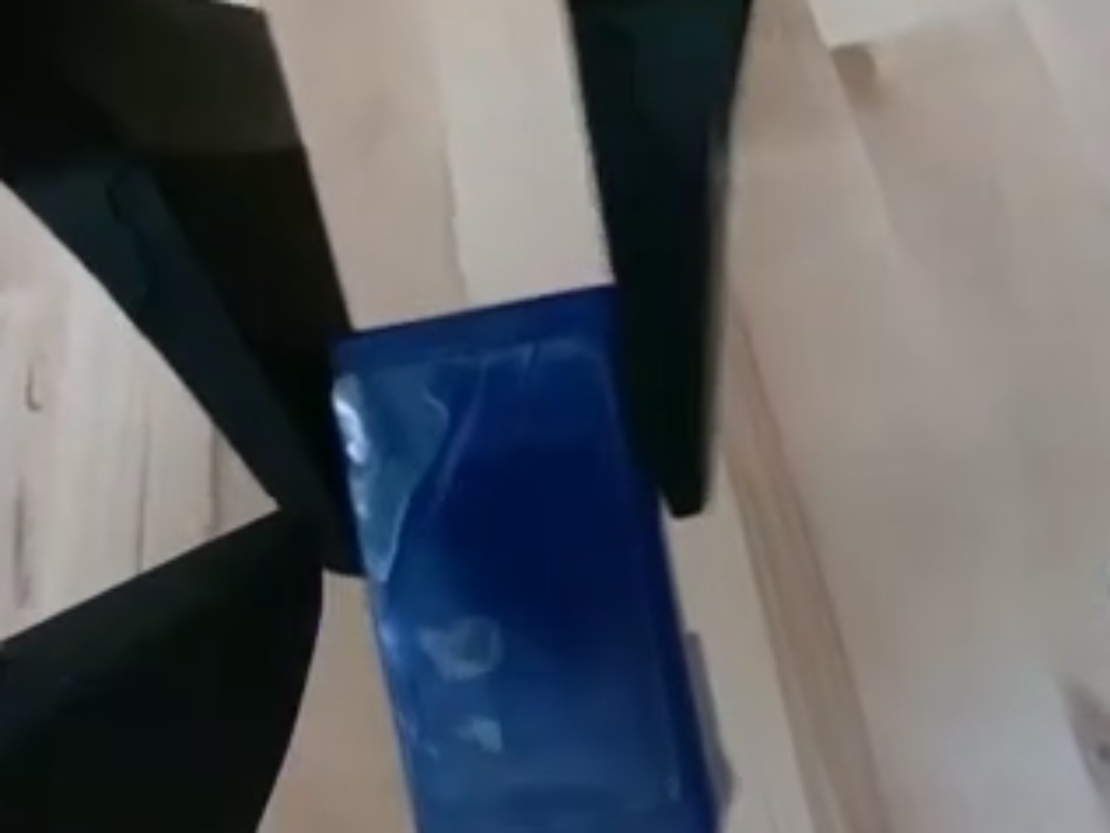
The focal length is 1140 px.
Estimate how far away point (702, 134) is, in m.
0.107
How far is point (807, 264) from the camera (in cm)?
22.8
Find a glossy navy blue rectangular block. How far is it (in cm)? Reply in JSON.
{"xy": [555, 733], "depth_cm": 12.0}
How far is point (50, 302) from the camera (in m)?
0.248
